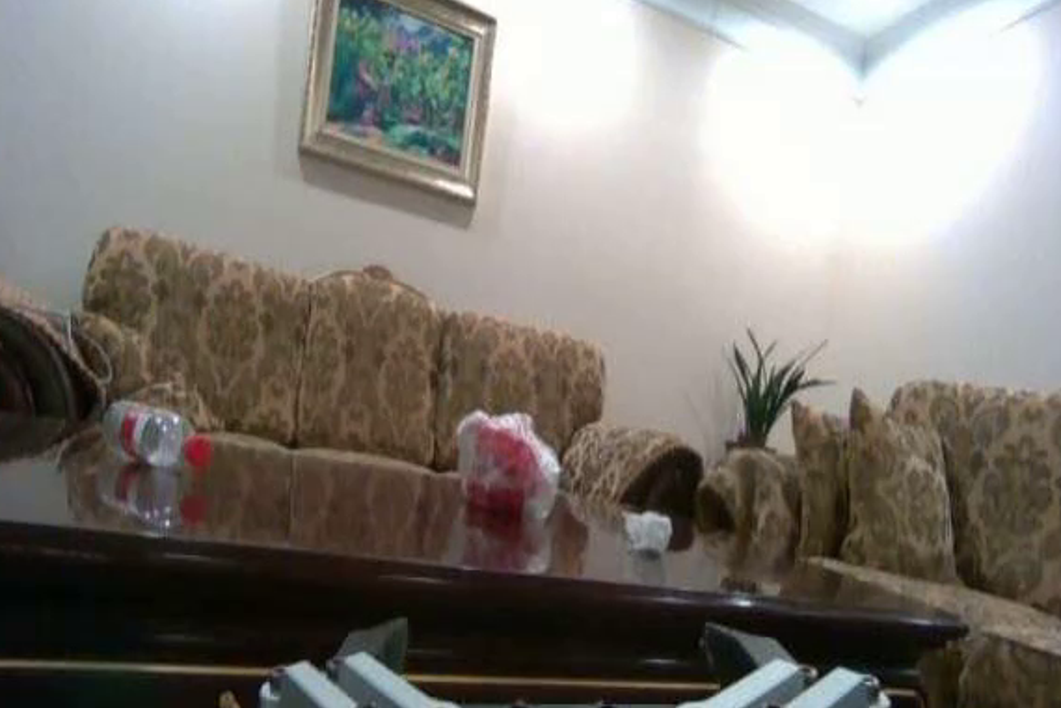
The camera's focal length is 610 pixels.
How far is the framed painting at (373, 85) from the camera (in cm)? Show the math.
Physical size: about 79.5 cm
Edges: (307, 78), (487, 99)
Size in pixels = sqrt((487 - 307)^2 + (99 - 78)^2) = 181 px
Depth = focal length * physical size / size in pixels = 610 * 79.5 / 181 = 267.9 cm
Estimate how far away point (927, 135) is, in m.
3.12
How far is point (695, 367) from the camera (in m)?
3.31
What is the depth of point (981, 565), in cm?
184.1
